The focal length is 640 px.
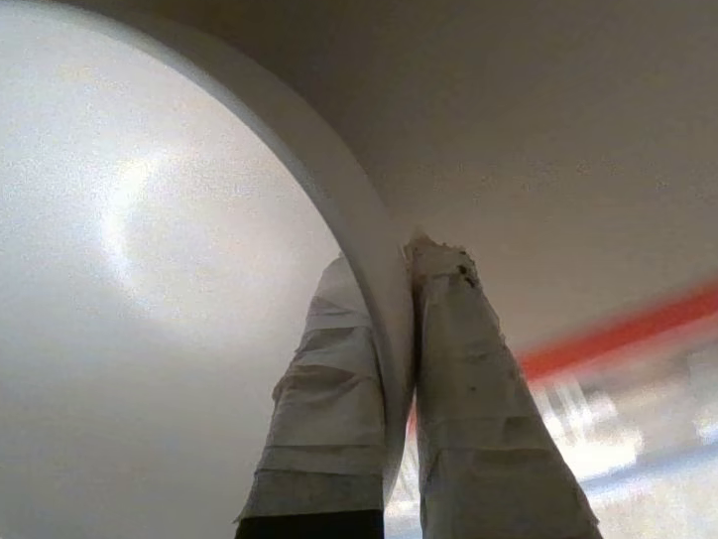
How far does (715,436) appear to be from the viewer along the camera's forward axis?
331mm

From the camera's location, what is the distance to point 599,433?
362mm

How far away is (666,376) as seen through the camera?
0.350 metres

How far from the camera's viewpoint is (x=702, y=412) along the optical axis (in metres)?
0.337
